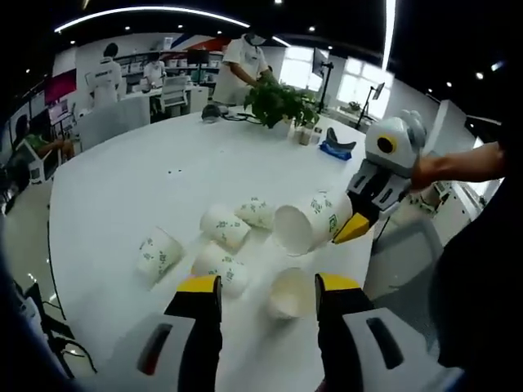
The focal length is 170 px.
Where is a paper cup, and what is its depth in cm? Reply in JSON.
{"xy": [307, 224], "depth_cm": 15.1}
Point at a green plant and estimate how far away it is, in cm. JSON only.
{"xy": [274, 101], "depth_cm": 67.7}
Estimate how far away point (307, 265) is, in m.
0.327
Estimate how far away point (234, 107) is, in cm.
126.0
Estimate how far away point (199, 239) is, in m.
0.327
